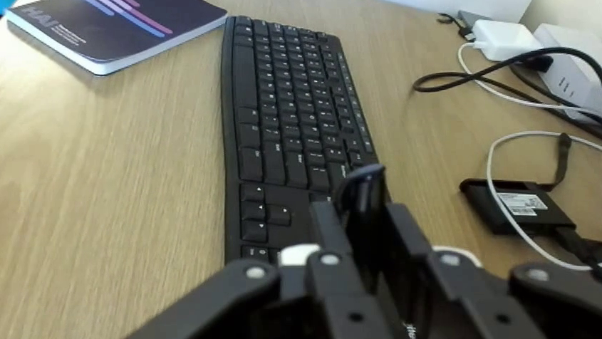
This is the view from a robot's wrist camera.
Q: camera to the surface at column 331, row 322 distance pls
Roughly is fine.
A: 0.10 m
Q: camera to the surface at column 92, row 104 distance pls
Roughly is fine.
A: 0.45 m
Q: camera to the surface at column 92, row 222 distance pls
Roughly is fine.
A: 0.35 m
